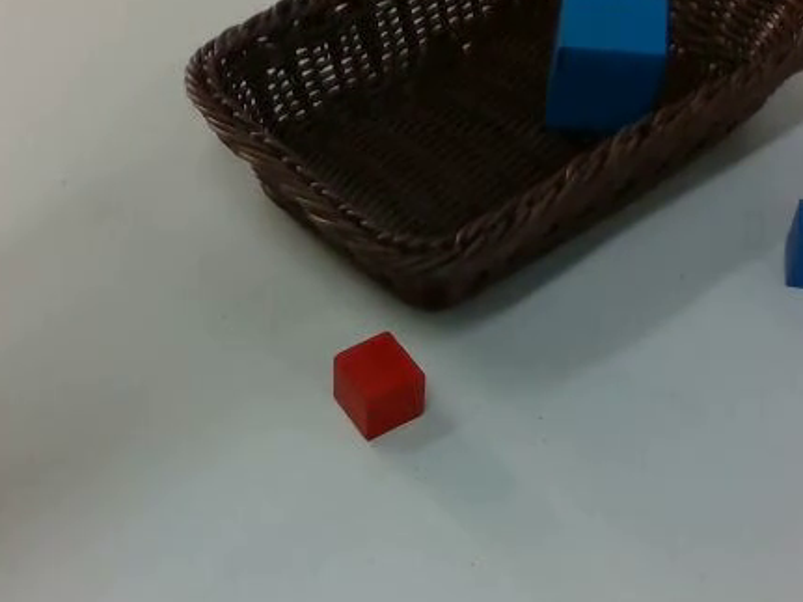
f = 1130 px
Give your best guess for how wide the red cube @ (379, 384) is.
around 3.8 centimeters
Camera distance of the basket?
around 50.9 centimeters
Work out how far the large blue cube @ (606, 58) is from the camera's viewpoint.
around 53.9 centimeters
Taking depth into account, what's the distance between the large blue cube @ (606, 58) and the basket @ (299, 172)?
around 16.0 centimeters
